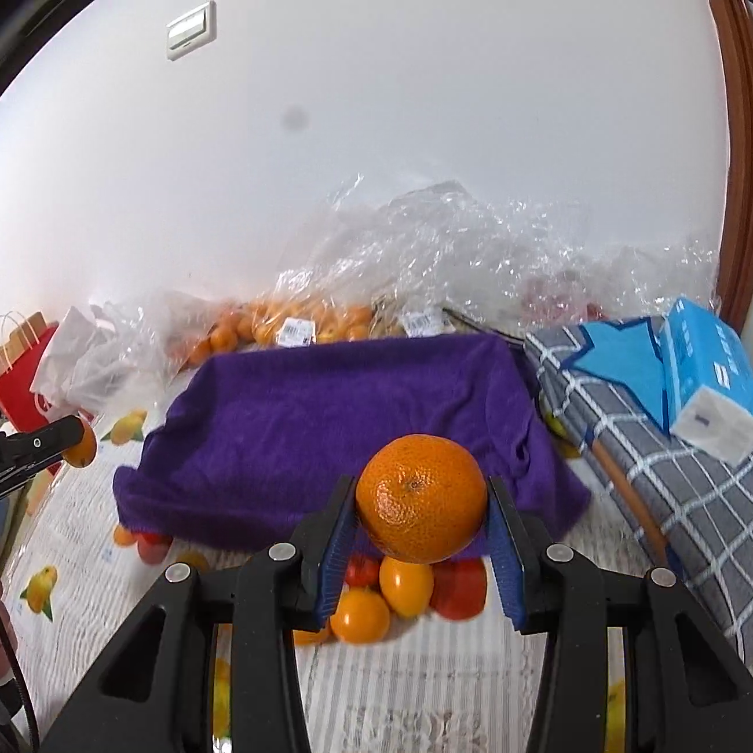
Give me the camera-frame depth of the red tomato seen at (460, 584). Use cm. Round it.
That's 20 centimeters.
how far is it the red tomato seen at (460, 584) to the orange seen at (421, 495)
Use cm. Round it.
The distance is about 14 centimeters.
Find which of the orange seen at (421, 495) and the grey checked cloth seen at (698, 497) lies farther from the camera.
That would be the grey checked cloth.
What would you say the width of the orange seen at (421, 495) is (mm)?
Just about 40 millimeters.
